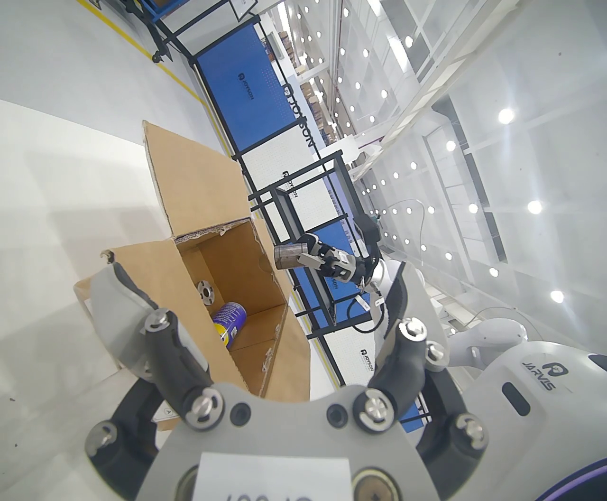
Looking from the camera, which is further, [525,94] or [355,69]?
[355,69]

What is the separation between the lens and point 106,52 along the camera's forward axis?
4.905ft

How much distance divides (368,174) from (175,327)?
7.179 meters

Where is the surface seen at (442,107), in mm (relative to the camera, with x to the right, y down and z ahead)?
(2941, -2844, 4185)

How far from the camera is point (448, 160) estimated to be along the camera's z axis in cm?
446.0

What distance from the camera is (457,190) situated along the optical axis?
4.571 metres

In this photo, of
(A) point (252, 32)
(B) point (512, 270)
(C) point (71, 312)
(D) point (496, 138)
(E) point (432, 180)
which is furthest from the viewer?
(E) point (432, 180)

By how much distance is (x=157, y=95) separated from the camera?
199.1cm

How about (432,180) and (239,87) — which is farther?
(432,180)

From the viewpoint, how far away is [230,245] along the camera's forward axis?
529mm

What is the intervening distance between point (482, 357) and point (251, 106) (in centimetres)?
360.2

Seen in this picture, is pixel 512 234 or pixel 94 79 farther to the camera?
pixel 512 234

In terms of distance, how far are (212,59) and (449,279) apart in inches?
266.46

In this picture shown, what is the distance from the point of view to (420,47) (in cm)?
360.3

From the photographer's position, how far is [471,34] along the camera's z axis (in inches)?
111.10

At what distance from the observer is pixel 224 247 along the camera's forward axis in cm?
53.1

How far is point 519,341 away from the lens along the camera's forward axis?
48.9 centimetres

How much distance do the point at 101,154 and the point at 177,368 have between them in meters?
0.484

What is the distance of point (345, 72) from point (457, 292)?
6103mm

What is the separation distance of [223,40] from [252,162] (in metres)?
1.740

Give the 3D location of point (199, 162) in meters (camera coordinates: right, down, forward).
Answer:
(-0.123, -0.125, 0.305)

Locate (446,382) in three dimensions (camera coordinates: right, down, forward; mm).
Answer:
(53, 43, 74)

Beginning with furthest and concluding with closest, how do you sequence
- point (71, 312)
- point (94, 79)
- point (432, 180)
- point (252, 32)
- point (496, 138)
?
point (432, 180) → point (496, 138) → point (252, 32) → point (94, 79) → point (71, 312)
